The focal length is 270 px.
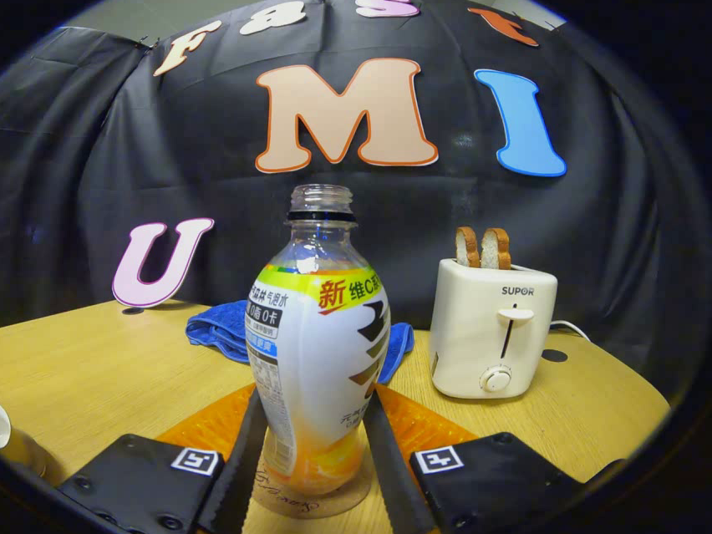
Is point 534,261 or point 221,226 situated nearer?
point 534,261

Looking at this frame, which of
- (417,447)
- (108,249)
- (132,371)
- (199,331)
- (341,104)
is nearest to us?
(417,447)

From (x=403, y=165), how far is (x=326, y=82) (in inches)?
11.69

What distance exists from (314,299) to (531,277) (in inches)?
10.91

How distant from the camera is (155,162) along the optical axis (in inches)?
25.39

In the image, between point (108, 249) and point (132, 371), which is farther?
point (108, 249)

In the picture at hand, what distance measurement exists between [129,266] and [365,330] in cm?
83.1

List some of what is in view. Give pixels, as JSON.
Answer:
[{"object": "water bottle", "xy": [317, 356]}, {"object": "round coaster", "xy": [307, 504]}]

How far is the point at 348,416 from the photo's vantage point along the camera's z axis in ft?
0.371

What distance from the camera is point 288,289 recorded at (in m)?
0.101

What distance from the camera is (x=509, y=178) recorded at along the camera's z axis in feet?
1.642

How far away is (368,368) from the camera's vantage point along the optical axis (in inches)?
4.44

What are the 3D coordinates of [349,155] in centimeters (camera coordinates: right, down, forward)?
(-0.7, -27.2, 53.1)

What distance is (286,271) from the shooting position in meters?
0.106

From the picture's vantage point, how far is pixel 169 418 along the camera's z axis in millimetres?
194

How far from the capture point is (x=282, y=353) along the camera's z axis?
99 mm

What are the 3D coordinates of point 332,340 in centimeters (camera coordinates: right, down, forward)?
(-0.9, 3.3, 10.1)

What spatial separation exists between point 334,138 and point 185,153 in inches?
19.34
